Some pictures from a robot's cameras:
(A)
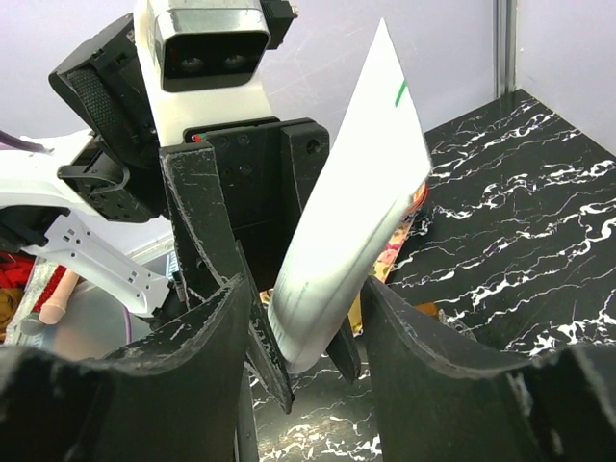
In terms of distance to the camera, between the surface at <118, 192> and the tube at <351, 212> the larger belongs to the surface at <118, 192>.
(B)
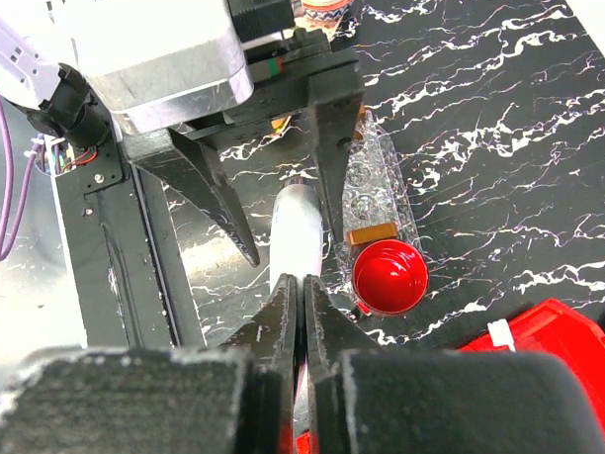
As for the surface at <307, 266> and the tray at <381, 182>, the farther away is the tray at <381, 182>.
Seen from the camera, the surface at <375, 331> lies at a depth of 0.511 m.
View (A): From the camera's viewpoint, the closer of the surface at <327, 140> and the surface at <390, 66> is the surface at <390, 66>.
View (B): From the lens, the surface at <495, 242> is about 0.526 m away.
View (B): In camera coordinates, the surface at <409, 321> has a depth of 0.510 m.
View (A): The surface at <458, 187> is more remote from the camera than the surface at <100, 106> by 0.491 m.
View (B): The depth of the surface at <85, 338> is 0.547 m.
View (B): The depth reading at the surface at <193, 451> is 0.034 m.
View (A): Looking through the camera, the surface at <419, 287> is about 0.610 m away.
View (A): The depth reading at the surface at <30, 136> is 0.701 m.
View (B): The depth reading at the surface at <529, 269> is 0.511 m.
